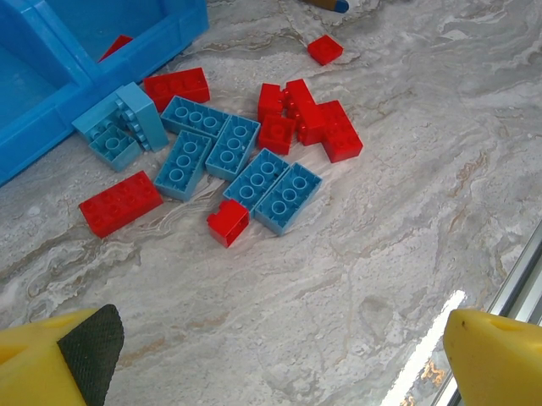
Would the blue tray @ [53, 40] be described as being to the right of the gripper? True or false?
false
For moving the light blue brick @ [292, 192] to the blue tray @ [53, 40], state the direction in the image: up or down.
up
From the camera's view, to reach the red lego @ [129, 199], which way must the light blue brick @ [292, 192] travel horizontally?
left
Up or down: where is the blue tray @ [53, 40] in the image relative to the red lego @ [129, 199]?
up
